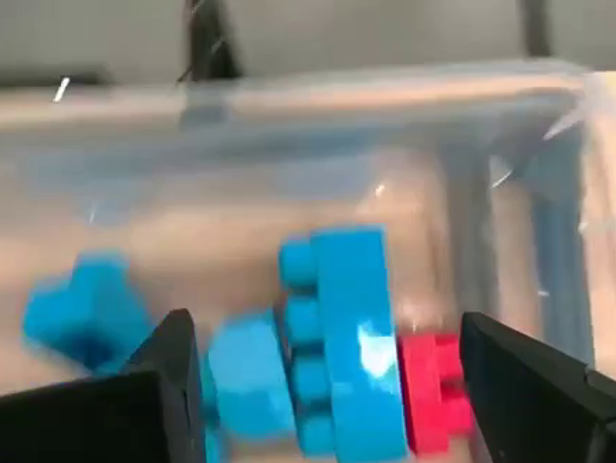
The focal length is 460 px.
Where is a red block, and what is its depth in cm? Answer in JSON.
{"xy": [436, 401], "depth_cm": 24.8}
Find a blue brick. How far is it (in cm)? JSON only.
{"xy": [331, 263], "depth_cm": 24.2}
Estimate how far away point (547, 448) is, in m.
0.07
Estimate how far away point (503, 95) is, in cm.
27.4
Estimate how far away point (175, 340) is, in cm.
8.3
